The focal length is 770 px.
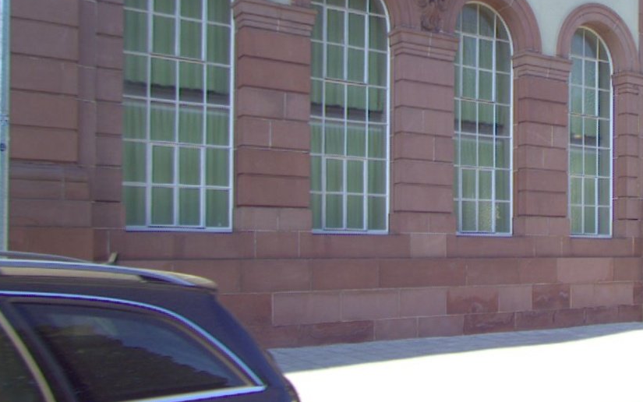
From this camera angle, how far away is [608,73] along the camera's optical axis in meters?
13.4

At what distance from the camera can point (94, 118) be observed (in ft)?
30.1

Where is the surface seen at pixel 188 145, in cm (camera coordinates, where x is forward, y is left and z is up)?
(1038, 166, 68)

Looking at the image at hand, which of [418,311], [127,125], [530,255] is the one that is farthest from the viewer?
[530,255]

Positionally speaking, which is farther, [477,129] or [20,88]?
[477,129]

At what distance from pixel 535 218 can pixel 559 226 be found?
567mm

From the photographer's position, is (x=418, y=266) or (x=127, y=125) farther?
(x=418, y=266)

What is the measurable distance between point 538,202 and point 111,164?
6.37 meters

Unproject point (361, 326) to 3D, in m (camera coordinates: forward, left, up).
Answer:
(10.41, -0.55, -1.63)

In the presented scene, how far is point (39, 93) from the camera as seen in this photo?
8.83 m

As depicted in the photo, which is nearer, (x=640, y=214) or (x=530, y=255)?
(x=530, y=255)

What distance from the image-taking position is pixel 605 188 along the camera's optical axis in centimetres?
1347

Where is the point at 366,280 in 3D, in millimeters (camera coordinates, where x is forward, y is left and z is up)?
(10486, -621, -1026)

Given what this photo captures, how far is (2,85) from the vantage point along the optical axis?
8228mm

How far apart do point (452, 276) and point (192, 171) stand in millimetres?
3848

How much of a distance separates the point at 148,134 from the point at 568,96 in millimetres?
7026

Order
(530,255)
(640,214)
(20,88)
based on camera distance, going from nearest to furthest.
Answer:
(20,88), (530,255), (640,214)

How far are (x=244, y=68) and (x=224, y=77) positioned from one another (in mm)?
670

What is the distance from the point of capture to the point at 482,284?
37.1 ft

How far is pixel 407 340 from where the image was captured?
10.2 metres

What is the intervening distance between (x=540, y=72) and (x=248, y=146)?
16.5ft

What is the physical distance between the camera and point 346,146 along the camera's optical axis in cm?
1093

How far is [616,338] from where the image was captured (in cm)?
1040
